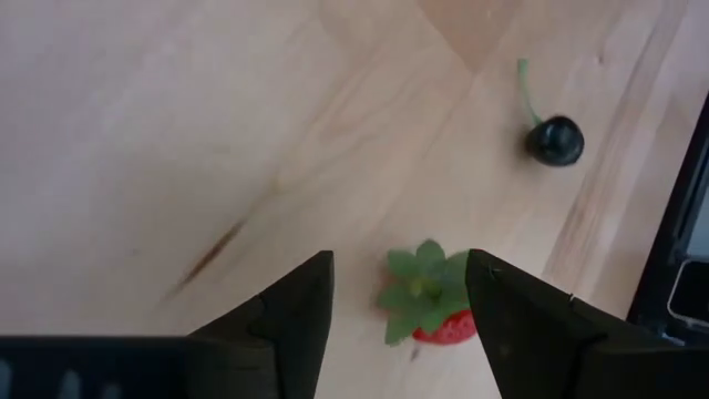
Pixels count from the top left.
Q: Roughly where is the dark berry relative to the camera, in m? Use x right, y down, z forward for the axes and give x, y, z.
A: (0.088, -0.028, 0.160)
